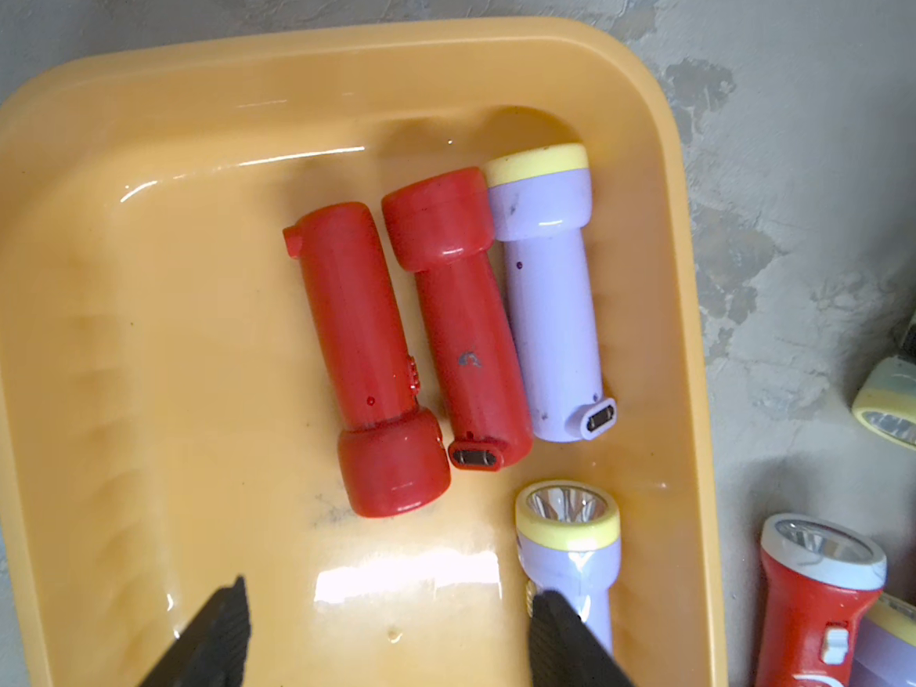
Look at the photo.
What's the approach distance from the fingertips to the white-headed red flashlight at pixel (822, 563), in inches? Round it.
5 in
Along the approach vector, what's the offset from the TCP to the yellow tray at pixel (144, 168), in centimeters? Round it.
17 cm
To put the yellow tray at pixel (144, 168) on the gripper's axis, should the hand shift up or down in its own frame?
up
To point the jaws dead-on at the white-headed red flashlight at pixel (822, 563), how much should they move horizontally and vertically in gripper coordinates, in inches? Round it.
8 in right / 5 in down
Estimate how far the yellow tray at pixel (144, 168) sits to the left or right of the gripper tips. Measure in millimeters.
109 mm left
